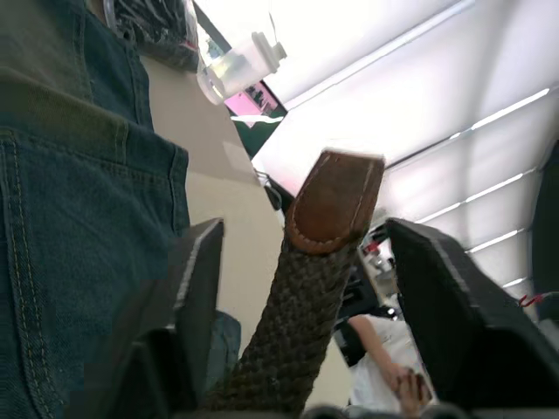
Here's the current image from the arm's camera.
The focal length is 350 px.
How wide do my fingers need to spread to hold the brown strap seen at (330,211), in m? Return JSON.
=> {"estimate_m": 0.021}
